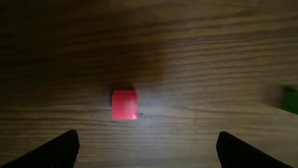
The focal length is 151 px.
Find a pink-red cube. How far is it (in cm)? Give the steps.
Location: (125, 105)
Endpoints: (111, 103), (137, 103)
Span in the image = 137 - 111 = 26 px
True span ≈ 2.7 cm
Distance from the camera = focal length × true span / span in the image = 151 × 2.7 / 26 = 15.7 cm
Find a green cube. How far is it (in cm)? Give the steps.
Location: (291, 99)
Endpoints: (289, 91), (289, 111)
Span in the image = 111 - 91 = 20 px
True span ≈ 2.7 cm
Distance from the camera = focal length × true span / span in the image = 151 × 2.7 / 20 = 20.4 cm
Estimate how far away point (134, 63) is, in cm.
17.5
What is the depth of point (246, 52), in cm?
19.4
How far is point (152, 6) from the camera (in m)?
0.168
